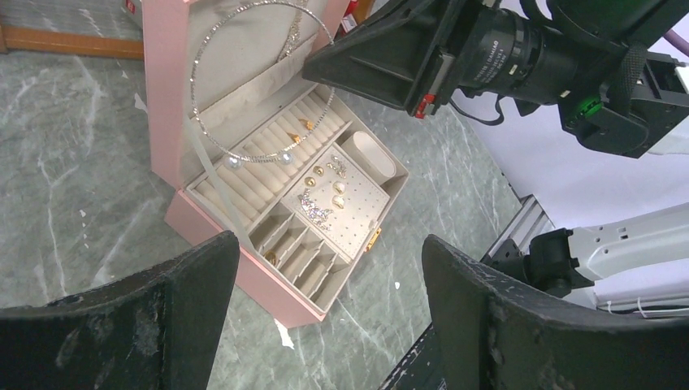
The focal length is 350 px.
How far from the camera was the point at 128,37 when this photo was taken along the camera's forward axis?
0.397m

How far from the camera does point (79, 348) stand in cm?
5.9

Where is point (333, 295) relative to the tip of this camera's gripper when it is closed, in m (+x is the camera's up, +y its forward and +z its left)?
(-0.075, 0.181, 0.003)

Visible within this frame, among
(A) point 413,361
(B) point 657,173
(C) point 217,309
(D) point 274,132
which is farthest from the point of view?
(B) point 657,173

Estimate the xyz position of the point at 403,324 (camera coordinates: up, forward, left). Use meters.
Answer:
(-0.169, 0.466, -0.080)

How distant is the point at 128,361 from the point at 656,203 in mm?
868

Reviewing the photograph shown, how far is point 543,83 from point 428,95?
9.2cm

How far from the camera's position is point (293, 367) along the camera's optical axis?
0.366m

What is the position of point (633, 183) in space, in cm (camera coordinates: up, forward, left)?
(2.7, 66.8, -55.8)

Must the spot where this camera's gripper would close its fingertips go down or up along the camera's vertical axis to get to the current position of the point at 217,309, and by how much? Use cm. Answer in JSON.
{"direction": "down", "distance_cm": 2.2}

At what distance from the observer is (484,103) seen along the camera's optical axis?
31.13 inches

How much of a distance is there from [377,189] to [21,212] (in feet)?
1.110

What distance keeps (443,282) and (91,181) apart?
0.347 m

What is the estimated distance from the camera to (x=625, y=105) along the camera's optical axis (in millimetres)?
254

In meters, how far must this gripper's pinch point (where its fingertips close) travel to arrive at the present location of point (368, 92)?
0.149

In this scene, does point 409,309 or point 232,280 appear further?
point 409,309

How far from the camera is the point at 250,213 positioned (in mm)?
332

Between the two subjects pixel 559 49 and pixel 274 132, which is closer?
pixel 559 49

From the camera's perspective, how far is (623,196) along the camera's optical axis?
68.8cm

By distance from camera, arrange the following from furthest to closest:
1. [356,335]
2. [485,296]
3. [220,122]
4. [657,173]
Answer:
1. [657,173]
2. [356,335]
3. [220,122]
4. [485,296]

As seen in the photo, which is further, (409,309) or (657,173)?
(657,173)

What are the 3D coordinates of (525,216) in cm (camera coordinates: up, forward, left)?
(-4.1, 74.7, -38.9)

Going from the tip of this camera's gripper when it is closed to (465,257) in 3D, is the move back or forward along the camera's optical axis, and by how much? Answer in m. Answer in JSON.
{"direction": "back", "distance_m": 0.037}

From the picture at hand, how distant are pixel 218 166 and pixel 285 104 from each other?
11.1 centimetres

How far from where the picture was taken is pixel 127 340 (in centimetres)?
7.3

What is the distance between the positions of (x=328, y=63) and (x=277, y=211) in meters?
0.157

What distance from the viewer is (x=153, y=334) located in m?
0.082
